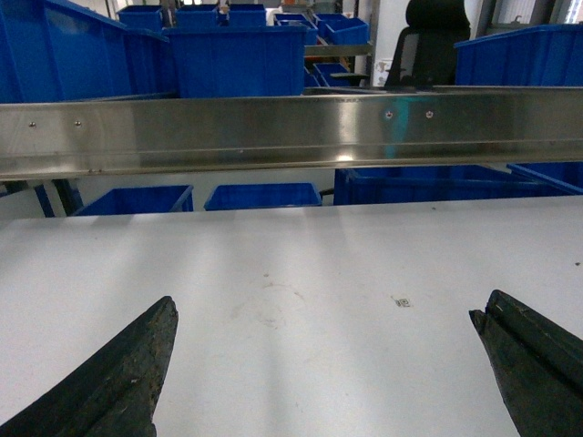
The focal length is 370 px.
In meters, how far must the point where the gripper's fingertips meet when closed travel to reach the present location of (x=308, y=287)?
0.329

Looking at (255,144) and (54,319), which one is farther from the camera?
(255,144)

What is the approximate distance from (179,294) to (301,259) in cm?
15.5

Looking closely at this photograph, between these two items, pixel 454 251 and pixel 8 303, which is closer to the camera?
pixel 8 303

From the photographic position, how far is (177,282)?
43.6 centimetres

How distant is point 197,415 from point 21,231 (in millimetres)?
444

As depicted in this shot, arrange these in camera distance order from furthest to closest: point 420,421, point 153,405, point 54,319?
1. point 54,319
2. point 420,421
3. point 153,405

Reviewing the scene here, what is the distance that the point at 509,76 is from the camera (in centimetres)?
107.6

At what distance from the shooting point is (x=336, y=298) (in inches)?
16.13

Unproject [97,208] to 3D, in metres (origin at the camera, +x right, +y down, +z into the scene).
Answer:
(-0.752, -0.074, 1.361)

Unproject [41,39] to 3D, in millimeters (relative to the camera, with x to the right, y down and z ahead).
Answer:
(-376, -275, 532)

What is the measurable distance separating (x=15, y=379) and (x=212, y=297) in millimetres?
184

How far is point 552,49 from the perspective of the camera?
0.964 meters

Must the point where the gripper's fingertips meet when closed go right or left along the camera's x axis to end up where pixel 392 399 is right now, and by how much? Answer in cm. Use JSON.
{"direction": "right", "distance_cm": 6.5}

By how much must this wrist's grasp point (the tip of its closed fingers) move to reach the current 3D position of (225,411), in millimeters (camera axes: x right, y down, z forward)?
(-69, 122, 192)

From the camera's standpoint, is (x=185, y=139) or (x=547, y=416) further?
(x=185, y=139)

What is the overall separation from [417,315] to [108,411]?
358 millimetres

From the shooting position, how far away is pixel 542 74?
3.235 feet

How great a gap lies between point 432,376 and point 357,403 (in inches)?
2.89

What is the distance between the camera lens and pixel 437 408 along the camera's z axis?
296 millimetres

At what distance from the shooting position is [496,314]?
10.2cm

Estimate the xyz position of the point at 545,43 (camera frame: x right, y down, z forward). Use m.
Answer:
(0.631, -0.484, 0.958)

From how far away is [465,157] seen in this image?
53.5 cm

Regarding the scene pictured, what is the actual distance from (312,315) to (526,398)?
0.306 m

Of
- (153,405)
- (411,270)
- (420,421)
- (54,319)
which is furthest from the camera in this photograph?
(411,270)

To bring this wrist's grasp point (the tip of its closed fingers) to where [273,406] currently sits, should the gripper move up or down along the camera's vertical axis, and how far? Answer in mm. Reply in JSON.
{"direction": "down", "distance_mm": 120}

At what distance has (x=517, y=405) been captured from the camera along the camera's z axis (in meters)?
0.084
